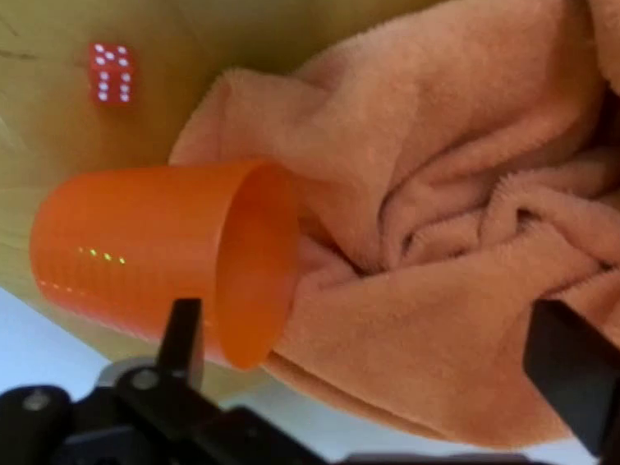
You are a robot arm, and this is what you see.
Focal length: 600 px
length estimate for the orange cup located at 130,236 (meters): 0.103
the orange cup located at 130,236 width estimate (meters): 0.062
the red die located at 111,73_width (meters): 0.015
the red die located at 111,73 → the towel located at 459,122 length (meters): 0.132
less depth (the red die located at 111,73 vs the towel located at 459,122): red die
